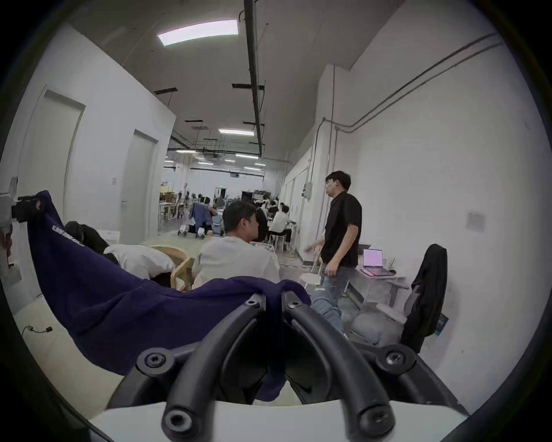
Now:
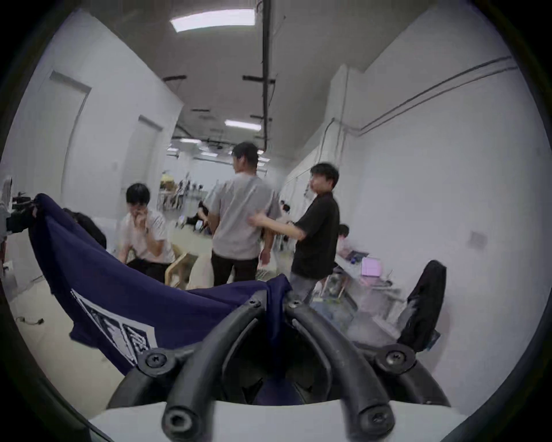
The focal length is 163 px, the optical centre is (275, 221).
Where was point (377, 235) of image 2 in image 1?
[377, 227]
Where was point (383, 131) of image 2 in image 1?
[373, 125]
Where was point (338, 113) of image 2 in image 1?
[328, 113]
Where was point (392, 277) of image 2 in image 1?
[394, 266]
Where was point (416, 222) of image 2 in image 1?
[413, 209]
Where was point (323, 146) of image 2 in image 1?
[317, 146]
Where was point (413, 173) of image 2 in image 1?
[406, 162]
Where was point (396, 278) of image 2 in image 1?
[398, 266]
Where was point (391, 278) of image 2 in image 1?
[394, 267]
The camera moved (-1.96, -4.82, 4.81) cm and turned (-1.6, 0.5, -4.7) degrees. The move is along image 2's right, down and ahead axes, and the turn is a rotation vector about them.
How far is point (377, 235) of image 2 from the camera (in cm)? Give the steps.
Same point in image 1: (377, 227)
Lens distortion: too large to triangulate
Depth ~ 190.7 cm
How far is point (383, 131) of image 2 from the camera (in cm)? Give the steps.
Same point in image 1: (373, 125)
Lens distortion: too large to triangulate
Depth ~ 199.6 cm
